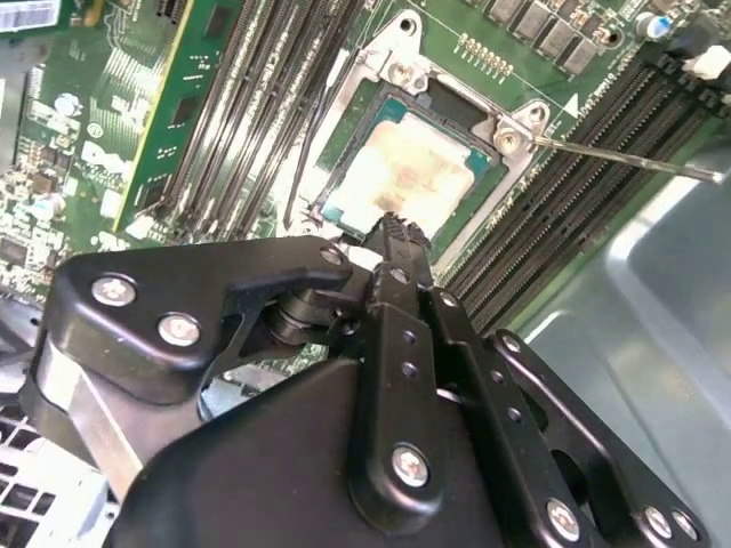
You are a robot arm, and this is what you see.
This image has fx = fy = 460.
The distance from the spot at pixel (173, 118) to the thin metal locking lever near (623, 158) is 13.4 cm.
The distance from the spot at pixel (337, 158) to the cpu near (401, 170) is 2.5 cm.
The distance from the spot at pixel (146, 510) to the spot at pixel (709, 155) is 20.7 cm.
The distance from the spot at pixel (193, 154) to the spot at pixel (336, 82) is 6.0 cm.
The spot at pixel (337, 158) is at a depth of 17.2 cm.
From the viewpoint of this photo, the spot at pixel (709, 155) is 16.9 cm away.
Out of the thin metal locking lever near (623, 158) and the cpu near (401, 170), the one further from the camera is the cpu.
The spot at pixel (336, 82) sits 15.7 cm from the camera.
